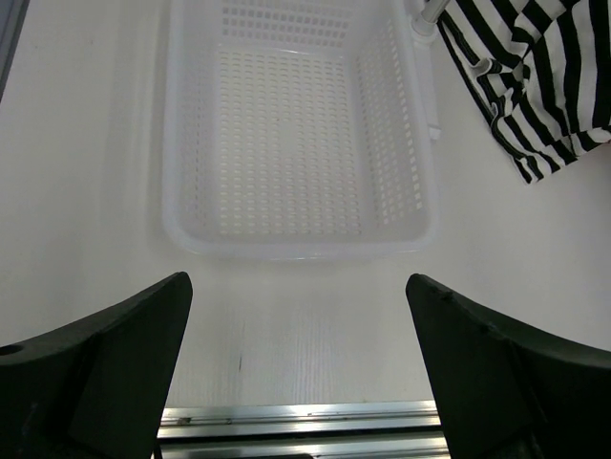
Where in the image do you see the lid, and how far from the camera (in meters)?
The camera can't see the lid from here.
Locate the perforated basket and estimate the distance from the camera (meters).
(298, 248), 0.333m
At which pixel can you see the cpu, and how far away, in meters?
I don't see any cpu in this image.
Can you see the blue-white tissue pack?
no
Quick check: how far is the spot at pixel (337, 327) from the spot at pixel (141, 200)? Use a full sentence.
The spot at pixel (337, 327) and the spot at pixel (141, 200) are 0.263m apart.
